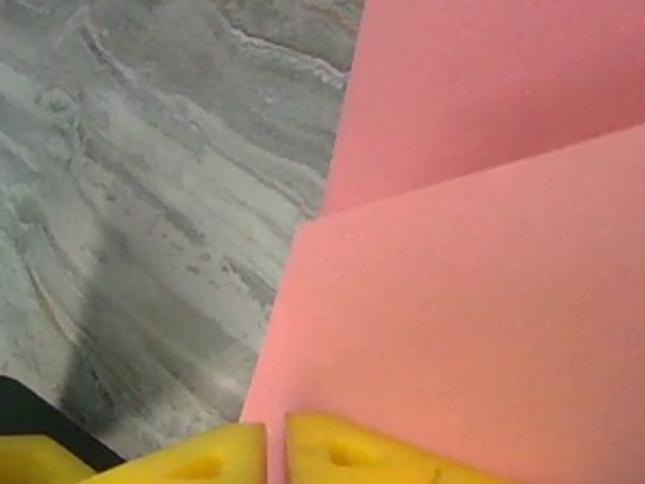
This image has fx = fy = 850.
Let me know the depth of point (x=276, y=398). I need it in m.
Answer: 0.100 m.
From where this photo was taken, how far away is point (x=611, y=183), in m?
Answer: 0.077 m.
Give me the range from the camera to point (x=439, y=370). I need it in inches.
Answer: 3.4 in.
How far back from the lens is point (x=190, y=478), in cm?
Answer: 7.9 cm.
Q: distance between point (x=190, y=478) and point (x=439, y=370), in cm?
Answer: 2.6 cm.
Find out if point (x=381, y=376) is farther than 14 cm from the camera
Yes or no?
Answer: No.
